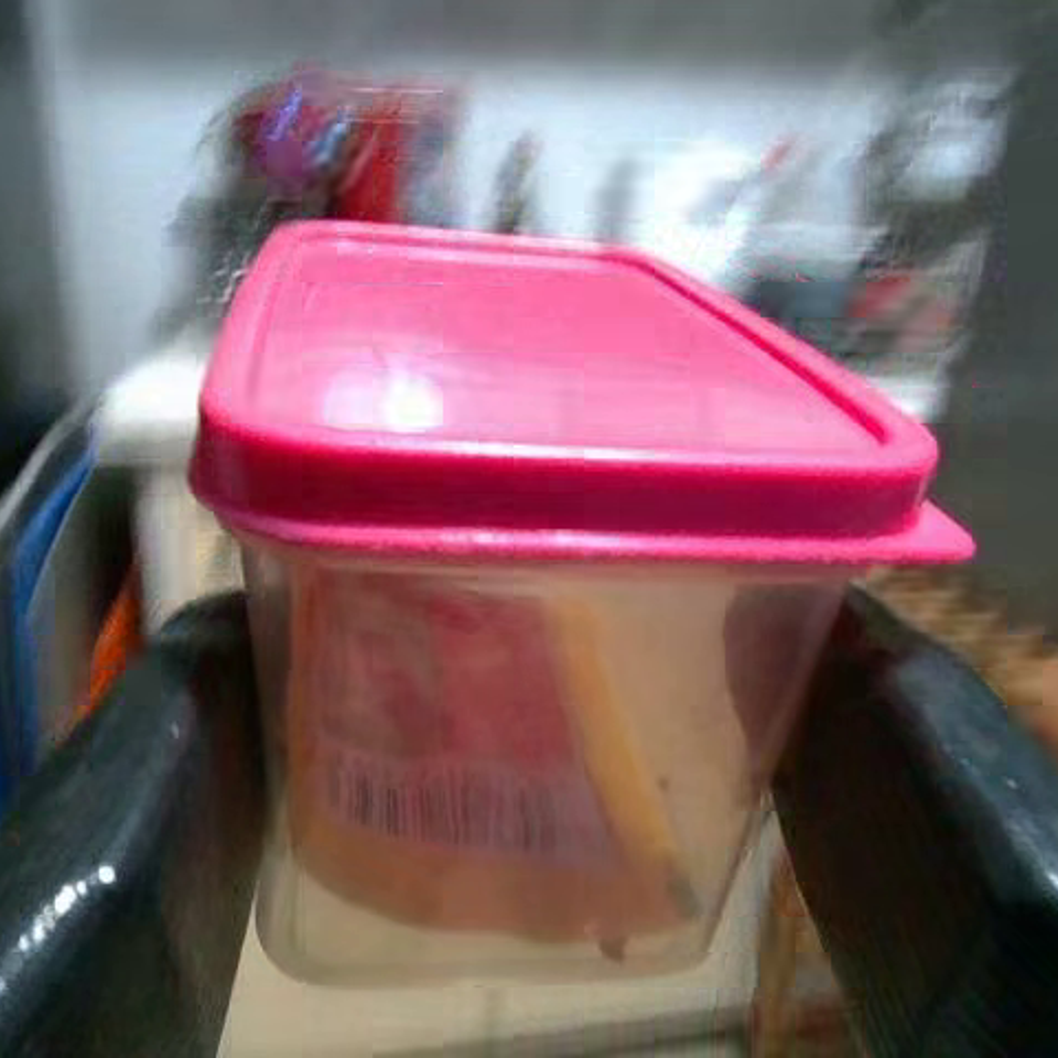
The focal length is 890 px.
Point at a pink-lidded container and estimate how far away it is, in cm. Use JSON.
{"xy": [558, 508], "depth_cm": 6.4}
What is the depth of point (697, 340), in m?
0.11
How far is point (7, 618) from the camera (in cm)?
52.7
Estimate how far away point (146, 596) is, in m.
0.68
